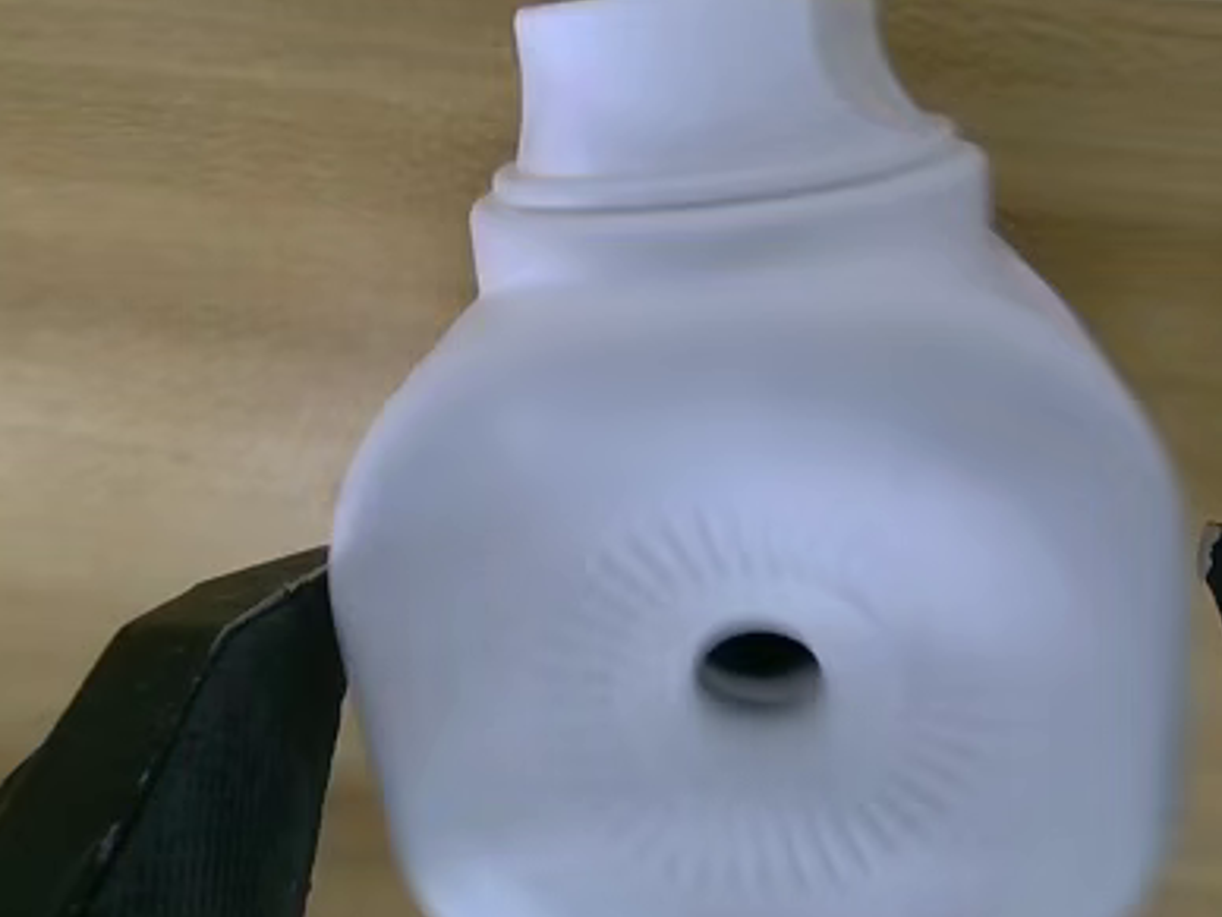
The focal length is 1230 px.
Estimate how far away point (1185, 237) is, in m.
0.106
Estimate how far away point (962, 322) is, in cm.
7.6
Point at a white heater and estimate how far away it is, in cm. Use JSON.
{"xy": [766, 672], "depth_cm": 8.6}
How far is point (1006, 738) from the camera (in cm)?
8.3
